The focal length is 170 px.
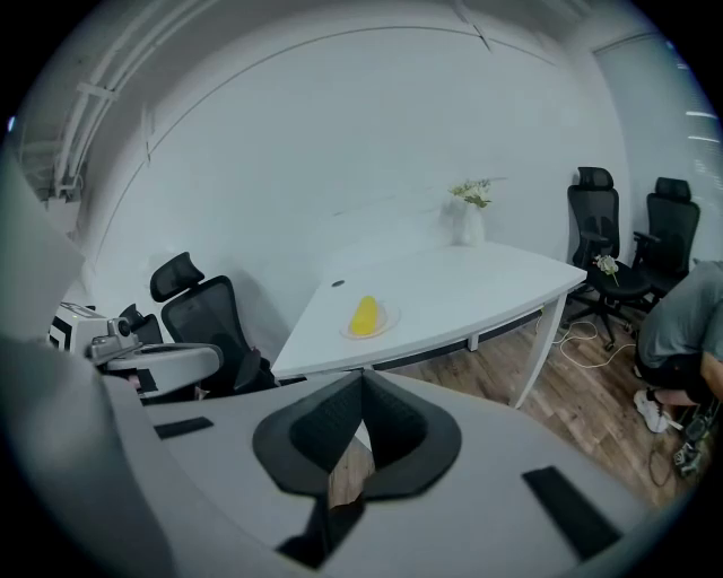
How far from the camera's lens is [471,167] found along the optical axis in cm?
71.3

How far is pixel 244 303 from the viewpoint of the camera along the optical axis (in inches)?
40.30

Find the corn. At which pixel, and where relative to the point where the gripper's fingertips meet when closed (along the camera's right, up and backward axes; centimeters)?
(363, 316), offset (1.2, -1.4, -29.0)

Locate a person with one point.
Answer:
[678,327]

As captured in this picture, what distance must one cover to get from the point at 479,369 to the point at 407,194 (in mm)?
1193

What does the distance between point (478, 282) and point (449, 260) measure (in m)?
0.259

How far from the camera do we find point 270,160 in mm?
713

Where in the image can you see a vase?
(467, 226)

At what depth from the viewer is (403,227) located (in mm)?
847

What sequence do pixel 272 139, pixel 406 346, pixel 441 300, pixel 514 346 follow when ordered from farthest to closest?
pixel 514 346
pixel 272 139
pixel 441 300
pixel 406 346

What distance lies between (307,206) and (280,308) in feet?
2.121

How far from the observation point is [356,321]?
39.7 centimetres

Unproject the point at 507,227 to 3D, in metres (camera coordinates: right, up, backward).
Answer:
(0.898, 0.373, -0.823)

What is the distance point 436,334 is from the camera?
0.325 meters

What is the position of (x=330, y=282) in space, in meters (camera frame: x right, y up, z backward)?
(-0.160, 0.029, -0.882)

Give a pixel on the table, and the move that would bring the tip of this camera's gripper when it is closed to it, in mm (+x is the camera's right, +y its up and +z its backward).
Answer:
[475, 282], offset (351, 70, -353)

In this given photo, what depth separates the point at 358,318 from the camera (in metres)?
0.397

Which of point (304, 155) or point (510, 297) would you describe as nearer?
point (510, 297)

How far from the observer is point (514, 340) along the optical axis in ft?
3.362

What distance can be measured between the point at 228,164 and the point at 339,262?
0.881 meters

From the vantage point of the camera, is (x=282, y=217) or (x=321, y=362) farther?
(x=282, y=217)
